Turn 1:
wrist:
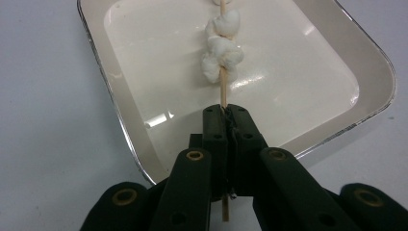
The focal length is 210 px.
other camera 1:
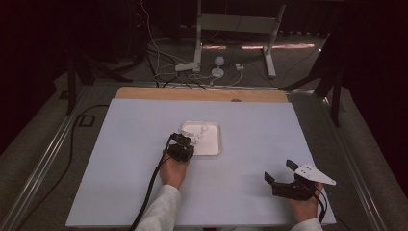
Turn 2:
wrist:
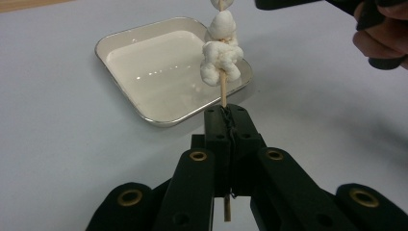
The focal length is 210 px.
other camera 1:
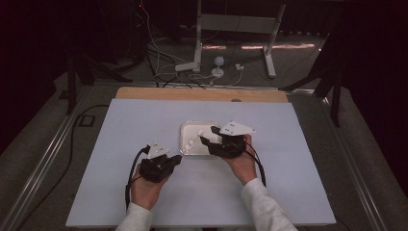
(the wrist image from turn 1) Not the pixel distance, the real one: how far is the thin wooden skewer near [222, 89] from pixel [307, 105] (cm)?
5.5 cm
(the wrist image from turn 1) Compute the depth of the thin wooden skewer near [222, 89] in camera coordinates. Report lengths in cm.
11.1 cm
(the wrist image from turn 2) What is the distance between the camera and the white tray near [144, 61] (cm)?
26.4 cm
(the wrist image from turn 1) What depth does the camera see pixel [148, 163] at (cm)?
10.4 cm
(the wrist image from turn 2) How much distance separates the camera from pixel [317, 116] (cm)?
25.7 cm
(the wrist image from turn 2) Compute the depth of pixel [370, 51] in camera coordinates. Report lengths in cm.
16.9 cm
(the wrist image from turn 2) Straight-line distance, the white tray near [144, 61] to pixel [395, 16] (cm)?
23.6 cm
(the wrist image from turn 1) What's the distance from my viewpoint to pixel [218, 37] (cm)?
10.7 cm
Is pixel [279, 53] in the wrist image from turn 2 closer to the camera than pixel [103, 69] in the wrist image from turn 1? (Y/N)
N
